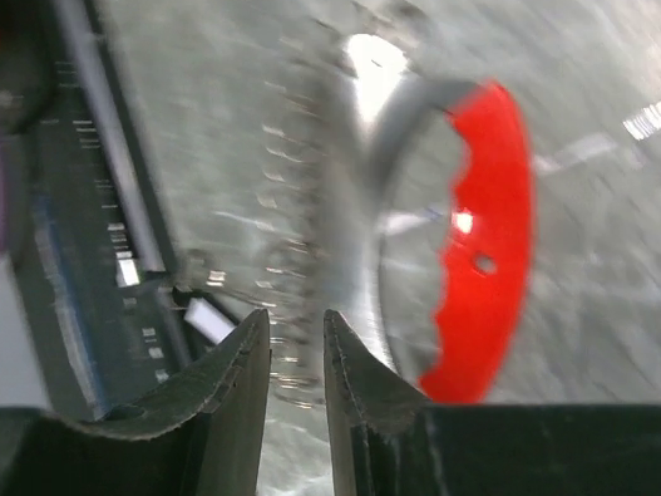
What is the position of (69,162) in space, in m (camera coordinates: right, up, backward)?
(-0.155, 0.051, -0.286)

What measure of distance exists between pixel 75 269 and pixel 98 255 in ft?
0.08

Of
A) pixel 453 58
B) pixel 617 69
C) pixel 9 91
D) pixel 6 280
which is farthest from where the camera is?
pixel 6 280

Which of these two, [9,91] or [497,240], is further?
[9,91]

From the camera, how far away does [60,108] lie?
0.29m

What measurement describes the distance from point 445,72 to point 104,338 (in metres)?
0.23

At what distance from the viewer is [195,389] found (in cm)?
8.5

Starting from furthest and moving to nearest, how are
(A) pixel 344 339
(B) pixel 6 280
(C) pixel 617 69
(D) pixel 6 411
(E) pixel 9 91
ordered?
(B) pixel 6 280 → (E) pixel 9 91 → (C) pixel 617 69 → (A) pixel 344 339 → (D) pixel 6 411

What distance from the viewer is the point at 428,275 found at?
0.18m

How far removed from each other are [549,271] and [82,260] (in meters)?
0.25

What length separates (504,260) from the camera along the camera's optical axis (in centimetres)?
16.8

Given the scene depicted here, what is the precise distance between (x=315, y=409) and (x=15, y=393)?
0.26 m

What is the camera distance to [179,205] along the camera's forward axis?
24.7cm

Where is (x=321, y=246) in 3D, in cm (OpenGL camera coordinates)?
(-0.4, 0.0, -20.7)

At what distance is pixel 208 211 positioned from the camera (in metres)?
0.24

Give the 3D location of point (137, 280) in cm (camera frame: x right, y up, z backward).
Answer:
(-10.7, -1.8, -26.9)

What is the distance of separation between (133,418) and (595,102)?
15.5cm

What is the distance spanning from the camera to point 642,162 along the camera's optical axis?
0.15m

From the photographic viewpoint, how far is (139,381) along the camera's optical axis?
271mm

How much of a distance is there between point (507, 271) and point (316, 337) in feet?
0.28

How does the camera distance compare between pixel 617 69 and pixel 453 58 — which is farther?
pixel 453 58

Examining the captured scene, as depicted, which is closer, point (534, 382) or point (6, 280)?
point (534, 382)

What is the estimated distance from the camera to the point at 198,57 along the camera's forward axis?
23.3 centimetres
